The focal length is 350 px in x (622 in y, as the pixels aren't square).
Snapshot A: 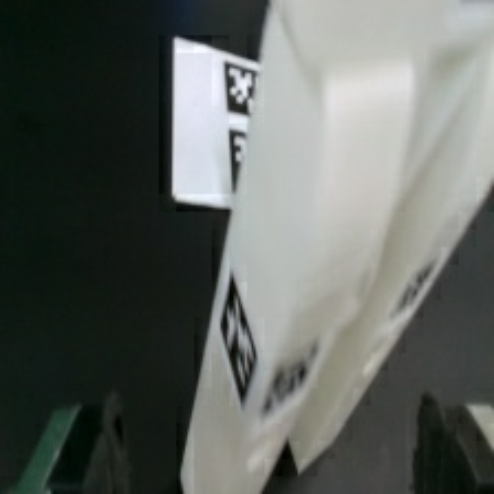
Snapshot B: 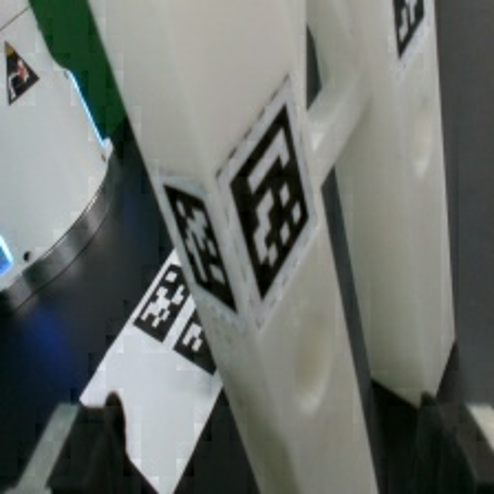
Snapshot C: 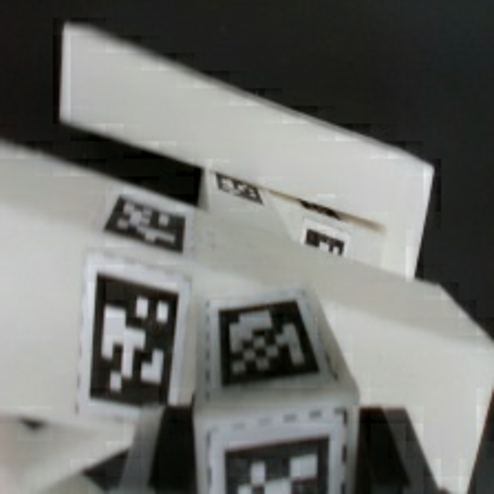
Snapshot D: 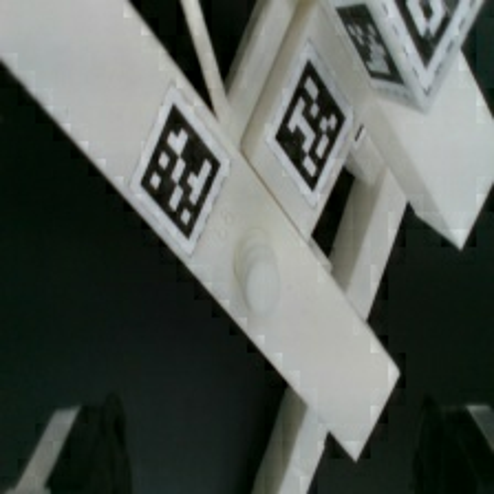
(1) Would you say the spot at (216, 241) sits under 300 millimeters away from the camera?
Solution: yes
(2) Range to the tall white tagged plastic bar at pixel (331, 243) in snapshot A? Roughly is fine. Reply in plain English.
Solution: About 91 millimeters.
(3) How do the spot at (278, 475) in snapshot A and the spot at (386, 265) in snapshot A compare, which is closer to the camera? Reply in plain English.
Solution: The spot at (386, 265) in snapshot A sits closer.
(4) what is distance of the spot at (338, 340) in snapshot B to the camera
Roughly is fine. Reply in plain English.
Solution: It's roughly 109 millimeters from the lens.
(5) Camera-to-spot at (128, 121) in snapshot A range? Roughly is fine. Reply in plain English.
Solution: Somewhere near 301 millimeters.
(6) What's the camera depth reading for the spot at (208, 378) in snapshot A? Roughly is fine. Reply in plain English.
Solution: Close to 148 millimeters.
